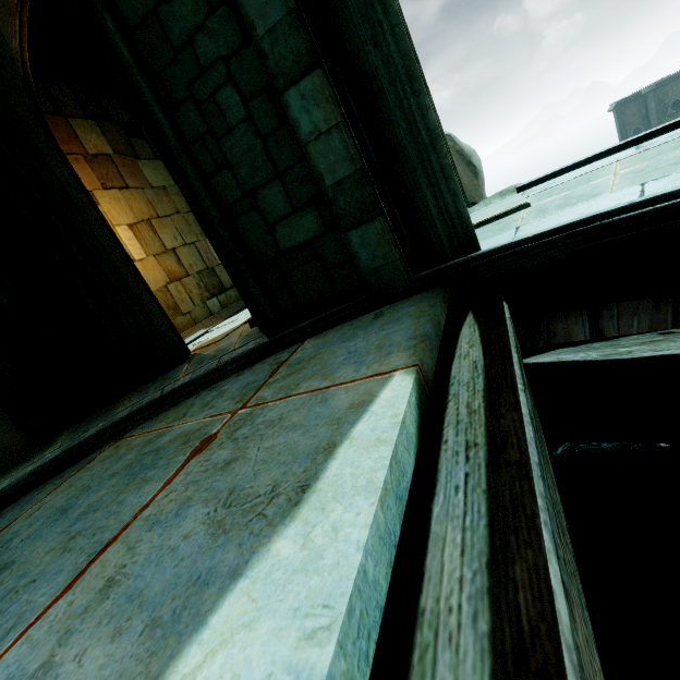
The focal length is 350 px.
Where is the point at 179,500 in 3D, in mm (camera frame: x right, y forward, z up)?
(-791, 1716, -792)

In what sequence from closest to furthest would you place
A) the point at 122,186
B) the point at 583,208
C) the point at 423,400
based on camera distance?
the point at 423,400
the point at 583,208
the point at 122,186

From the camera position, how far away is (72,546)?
5.87 ft

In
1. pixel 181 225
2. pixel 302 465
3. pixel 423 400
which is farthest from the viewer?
pixel 181 225

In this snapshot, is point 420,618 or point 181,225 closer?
point 420,618

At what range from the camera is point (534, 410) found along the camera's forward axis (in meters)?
1.84

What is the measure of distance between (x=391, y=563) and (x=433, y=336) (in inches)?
58.5

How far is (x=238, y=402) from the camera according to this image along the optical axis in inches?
105

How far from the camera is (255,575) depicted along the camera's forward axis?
108 centimetres

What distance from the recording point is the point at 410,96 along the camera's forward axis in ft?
9.15

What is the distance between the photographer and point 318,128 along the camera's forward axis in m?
2.83

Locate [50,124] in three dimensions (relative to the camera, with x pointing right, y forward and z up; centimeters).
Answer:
(-556, 666, 413)

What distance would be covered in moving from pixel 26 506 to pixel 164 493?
5.93 feet

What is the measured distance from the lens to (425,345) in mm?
2092

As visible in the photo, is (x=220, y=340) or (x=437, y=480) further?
(x=220, y=340)

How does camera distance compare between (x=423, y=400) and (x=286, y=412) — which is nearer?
(x=423, y=400)

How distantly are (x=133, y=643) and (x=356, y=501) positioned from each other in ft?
2.58

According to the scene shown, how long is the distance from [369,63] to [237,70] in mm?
1115

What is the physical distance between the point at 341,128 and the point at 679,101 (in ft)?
157

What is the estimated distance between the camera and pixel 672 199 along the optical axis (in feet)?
7.06

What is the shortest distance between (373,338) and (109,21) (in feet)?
11.6

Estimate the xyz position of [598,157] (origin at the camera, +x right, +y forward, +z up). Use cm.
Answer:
(367, 494, 258)

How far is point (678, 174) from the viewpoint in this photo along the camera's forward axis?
2614mm
